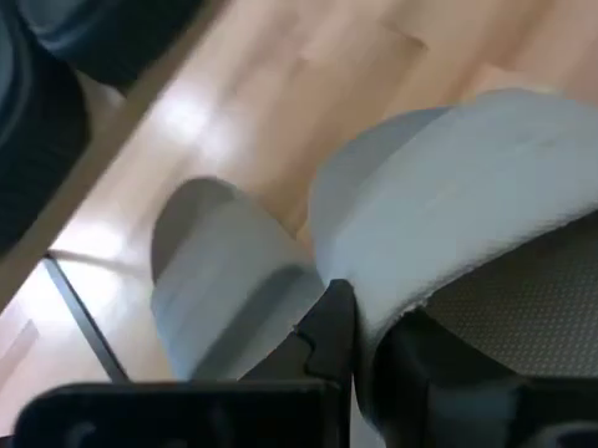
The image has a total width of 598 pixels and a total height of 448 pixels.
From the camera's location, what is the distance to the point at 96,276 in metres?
0.35

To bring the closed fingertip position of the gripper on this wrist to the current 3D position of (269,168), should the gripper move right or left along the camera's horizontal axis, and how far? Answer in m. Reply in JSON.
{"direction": "left", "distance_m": 0.037}

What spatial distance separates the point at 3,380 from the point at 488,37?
1.555ft

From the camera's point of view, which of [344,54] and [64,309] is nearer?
[344,54]

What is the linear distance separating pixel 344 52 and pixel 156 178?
184 mm

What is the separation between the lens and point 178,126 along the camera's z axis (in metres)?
0.35

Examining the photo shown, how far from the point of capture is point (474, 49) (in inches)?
9.85

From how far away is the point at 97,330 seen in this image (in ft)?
1.08

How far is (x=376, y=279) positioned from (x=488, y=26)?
237 mm

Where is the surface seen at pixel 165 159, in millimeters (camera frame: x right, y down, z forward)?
(-113, -54, 347)

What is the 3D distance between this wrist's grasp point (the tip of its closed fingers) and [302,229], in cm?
16.4

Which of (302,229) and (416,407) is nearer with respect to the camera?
(416,407)

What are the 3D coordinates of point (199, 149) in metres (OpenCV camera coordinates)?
(-0.080, -0.060, 0.333)

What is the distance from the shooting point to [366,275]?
92 mm

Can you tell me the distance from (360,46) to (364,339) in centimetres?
25.9

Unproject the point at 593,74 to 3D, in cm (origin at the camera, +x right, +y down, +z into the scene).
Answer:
(16.4, -8.4, 21.5)

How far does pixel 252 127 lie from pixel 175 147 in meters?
0.08

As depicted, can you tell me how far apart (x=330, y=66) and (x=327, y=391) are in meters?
0.29

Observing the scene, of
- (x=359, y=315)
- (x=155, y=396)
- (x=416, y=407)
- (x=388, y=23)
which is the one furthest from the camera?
(x=388, y=23)

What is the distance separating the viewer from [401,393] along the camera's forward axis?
0.221ft

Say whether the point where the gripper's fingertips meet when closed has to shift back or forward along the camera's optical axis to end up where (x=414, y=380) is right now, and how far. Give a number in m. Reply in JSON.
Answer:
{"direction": "back", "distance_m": 0.048}

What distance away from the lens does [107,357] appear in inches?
12.46

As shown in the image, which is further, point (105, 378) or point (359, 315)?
point (105, 378)

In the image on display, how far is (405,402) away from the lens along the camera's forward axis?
0.07 meters

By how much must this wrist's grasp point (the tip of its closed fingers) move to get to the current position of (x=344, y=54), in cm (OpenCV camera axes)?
(1.8, -14.5, 18.6)

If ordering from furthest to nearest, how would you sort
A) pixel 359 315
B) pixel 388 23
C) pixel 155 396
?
pixel 388 23, pixel 359 315, pixel 155 396

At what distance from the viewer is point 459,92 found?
24.7cm
